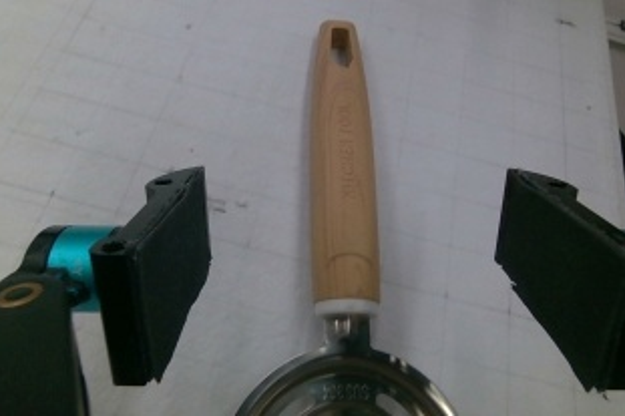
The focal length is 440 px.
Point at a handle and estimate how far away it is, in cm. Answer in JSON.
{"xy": [344, 246], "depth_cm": 13.5}
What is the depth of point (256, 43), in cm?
19.0
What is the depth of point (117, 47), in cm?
17.9
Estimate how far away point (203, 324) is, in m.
0.139
